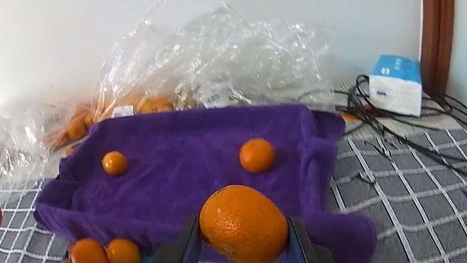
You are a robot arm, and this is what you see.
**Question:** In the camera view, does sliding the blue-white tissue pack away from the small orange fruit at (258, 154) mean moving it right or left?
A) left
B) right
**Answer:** B

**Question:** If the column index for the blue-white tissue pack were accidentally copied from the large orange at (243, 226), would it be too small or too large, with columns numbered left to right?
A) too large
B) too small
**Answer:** B

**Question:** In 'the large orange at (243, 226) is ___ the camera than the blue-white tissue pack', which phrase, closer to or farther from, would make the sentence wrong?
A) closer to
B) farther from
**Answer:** B

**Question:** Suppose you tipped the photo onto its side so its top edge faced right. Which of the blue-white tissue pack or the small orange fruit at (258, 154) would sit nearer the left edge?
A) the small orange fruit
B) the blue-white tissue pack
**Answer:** A

